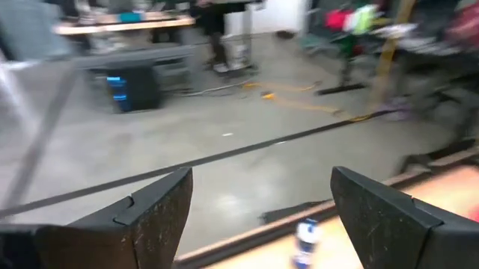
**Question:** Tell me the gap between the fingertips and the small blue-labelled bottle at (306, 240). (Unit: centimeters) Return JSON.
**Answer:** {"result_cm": 31.7}

